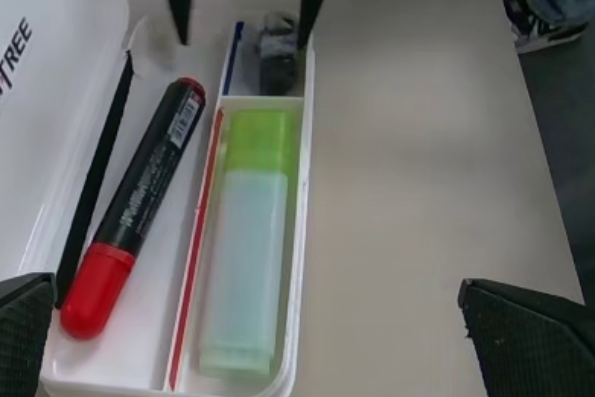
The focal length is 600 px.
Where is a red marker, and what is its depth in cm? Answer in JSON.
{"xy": [133, 206], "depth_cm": 22.3}
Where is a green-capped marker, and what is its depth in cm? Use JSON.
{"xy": [244, 239], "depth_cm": 21.9}
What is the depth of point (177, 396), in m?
0.186
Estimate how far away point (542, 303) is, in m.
0.085
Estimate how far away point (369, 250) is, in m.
0.222
